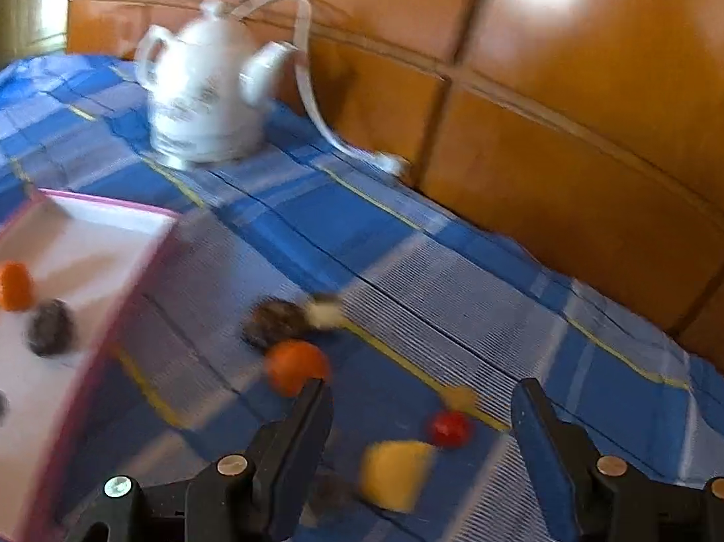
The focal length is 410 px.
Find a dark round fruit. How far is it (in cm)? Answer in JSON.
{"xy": [276, 321], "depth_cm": 27.6}
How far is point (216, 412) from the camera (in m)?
0.234
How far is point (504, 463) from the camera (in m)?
0.268
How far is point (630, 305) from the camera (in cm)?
45.5
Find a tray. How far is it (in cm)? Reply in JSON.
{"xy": [85, 249], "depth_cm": 28.0}
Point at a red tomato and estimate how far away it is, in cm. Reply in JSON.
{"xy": [449, 428], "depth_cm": 26.3}
